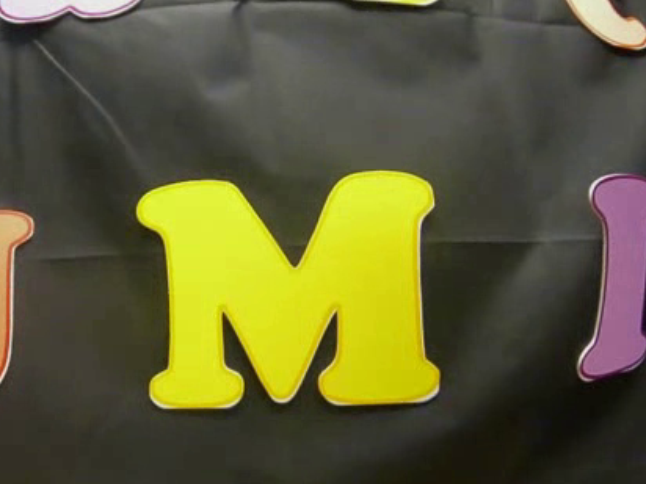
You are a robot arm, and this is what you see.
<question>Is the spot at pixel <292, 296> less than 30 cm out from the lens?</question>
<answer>No</answer>
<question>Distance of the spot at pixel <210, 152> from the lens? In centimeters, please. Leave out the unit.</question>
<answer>50.0</answer>
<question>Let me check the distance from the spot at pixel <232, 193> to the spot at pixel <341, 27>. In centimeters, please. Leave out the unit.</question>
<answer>29.1</answer>
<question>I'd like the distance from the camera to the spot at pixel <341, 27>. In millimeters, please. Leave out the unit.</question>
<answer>572</answer>
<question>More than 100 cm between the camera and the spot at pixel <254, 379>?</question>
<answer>No</answer>
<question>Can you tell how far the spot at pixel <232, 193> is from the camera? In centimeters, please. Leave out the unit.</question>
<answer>49.1</answer>
